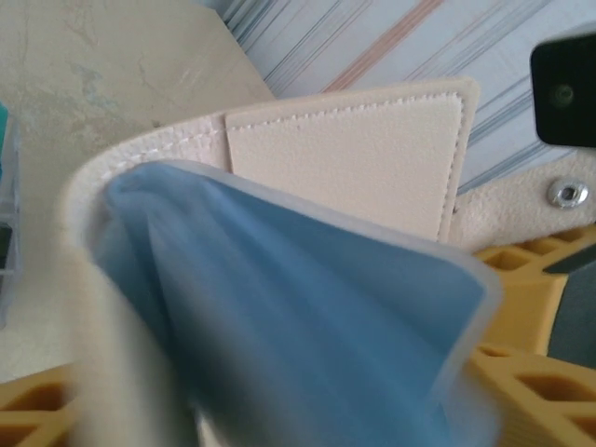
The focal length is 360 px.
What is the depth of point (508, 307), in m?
0.099
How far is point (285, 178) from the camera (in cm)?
9.2
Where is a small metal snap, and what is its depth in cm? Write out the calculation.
Position in the image: (568, 193)
Opposite edges: (547, 193), (588, 193)
Apparent size = 588 − 547 = 41 px
Actual size ≈ 1.2 cm
Distance = focal length × actual size / apparent size = 360 × 1.2 / 41 = 10.5 cm
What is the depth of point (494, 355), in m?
0.079
